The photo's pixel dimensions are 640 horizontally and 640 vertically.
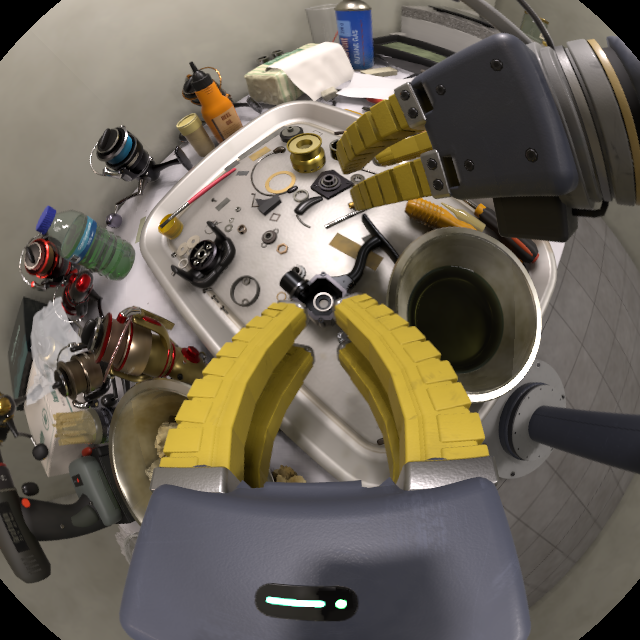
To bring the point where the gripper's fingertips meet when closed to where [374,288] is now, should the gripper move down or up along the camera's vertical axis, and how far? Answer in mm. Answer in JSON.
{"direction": "up", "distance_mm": 37}

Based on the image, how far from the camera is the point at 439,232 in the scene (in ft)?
0.57

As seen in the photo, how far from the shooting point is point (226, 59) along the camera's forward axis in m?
0.25

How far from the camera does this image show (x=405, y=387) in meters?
0.08

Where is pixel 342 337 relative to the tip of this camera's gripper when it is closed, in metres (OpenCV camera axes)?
(0.017, 0.007, 0.059)

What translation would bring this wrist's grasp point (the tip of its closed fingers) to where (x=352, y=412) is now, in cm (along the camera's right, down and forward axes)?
(2.6, 7.1, 5.5)

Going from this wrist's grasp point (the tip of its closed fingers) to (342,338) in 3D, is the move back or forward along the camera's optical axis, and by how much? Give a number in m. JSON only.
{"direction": "forward", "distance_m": 0.055}

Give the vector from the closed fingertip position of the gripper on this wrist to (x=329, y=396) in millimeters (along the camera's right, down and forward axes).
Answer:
(6, 58, 60)

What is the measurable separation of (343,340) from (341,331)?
1.4cm

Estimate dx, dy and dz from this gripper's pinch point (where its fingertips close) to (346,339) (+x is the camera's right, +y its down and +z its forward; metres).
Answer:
(0.020, 0.008, 0.055)

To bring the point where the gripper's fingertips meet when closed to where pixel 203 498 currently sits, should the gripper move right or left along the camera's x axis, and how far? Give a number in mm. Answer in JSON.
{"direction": "left", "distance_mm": 30}

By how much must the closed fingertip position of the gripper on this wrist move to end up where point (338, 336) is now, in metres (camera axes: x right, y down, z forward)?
(0.013, 0.006, 0.059)

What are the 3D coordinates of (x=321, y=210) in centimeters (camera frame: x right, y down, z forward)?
(0.2, -11.6, 24.6)

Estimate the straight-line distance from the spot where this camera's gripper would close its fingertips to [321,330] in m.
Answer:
0.07

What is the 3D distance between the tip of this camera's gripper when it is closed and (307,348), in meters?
0.01

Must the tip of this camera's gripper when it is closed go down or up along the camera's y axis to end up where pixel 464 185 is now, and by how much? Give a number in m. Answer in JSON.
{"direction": "up", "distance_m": 0.055}

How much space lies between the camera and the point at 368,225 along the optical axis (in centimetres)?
22.1

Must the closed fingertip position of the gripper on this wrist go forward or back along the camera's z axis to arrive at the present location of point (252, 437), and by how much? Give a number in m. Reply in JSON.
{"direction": "back", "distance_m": 0.049}
